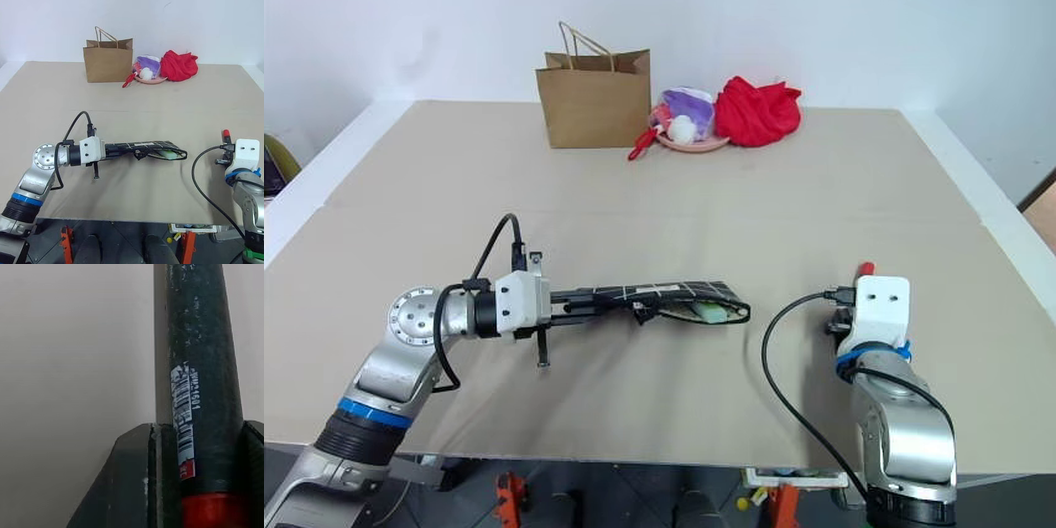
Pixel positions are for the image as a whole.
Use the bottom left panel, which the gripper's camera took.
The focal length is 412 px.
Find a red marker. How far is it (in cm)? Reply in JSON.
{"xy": [201, 354], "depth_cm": 9.7}
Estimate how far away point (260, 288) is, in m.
0.136
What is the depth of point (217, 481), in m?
0.081
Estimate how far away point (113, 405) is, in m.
0.106
